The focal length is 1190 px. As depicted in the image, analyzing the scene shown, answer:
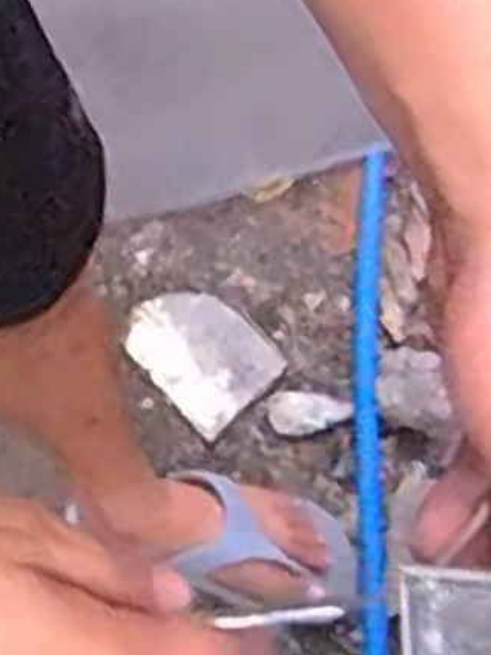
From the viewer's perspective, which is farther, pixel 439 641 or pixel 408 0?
pixel 439 641

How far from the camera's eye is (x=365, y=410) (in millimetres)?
1130

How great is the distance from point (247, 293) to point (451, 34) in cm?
92.0

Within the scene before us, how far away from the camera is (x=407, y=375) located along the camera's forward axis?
1.125 metres

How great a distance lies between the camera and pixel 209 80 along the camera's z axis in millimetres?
1490

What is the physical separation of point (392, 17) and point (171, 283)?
36.86 inches

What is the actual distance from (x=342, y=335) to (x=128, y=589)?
2.943 ft

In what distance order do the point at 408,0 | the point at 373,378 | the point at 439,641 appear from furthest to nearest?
the point at 373,378 → the point at 439,641 → the point at 408,0

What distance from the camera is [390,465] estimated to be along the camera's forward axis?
1110 mm

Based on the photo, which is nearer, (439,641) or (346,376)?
(439,641)

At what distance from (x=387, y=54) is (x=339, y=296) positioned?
89.1 centimetres

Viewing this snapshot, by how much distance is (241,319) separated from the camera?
1204 millimetres

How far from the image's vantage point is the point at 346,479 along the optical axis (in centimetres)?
111.7

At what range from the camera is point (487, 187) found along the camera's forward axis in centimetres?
30.9

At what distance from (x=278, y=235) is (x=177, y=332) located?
5.96 inches

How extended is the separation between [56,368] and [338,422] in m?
0.351

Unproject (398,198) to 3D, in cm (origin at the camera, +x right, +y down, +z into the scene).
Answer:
(16.1, -13.6, 123.5)

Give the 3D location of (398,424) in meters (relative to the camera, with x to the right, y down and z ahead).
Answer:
(0.143, 0.089, 1.119)

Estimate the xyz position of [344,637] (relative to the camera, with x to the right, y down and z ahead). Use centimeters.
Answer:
(8.7, 26.8, 106.8)

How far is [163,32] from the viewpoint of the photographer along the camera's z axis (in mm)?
1499

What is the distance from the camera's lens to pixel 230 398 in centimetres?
117.3

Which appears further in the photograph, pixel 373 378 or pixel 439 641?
pixel 373 378

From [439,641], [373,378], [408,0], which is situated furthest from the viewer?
[373,378]
